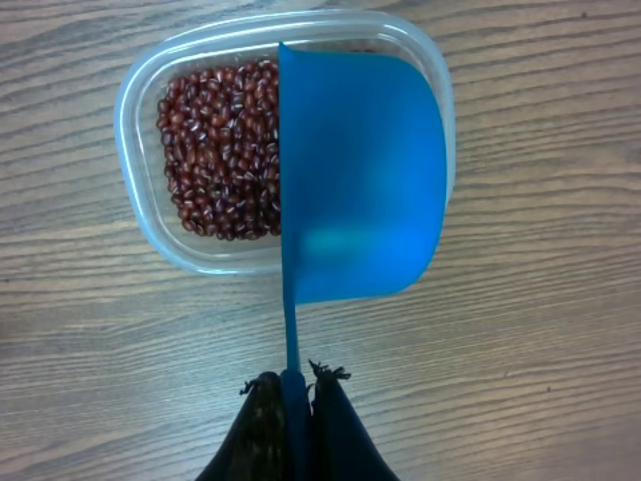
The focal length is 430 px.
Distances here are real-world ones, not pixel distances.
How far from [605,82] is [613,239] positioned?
4.50 inches

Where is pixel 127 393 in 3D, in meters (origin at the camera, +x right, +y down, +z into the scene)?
(-0.143, 0.114, 0.317)

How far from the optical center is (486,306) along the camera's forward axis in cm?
32.9

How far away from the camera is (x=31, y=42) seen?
0.241 meters

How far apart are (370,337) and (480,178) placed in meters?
0.138

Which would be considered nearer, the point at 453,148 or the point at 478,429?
the point at 453,148

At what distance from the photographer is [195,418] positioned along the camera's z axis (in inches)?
13.03

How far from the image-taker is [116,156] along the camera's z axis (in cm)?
26.6

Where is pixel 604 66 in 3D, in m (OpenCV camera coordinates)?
(0.184, -0.113, 0.283)

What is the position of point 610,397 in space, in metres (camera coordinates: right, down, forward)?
(0.246, 0.133, 0.371)

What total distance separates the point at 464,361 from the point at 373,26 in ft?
0.845

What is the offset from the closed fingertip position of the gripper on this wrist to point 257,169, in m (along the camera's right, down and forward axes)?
(-0.031, -0.072, 0.134)

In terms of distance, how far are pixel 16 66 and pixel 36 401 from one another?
232mm

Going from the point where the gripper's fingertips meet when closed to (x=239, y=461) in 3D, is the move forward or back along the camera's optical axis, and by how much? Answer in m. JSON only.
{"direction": "back", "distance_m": 0.037}

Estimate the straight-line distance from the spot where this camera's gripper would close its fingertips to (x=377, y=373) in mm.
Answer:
255

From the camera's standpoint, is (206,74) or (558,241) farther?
(558,241)

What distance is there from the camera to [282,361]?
1.058 ft

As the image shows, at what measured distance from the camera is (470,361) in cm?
34.3

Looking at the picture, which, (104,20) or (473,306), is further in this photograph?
(473,306)

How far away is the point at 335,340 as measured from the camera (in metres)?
0.323

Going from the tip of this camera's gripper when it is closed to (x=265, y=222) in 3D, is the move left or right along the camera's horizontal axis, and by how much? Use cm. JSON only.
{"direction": "left", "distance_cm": 2.8}

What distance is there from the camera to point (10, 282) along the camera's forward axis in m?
0.282

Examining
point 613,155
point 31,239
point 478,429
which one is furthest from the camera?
point 478,429

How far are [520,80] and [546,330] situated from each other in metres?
0.191

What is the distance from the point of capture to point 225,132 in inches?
8.72

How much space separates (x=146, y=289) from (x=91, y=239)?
4.8 centimetres

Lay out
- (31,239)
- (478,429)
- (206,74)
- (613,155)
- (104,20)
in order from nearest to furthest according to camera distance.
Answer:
1. (206,74)
2. (104,20)
3. (31,239)
4. (613,155)
5. (478,429)
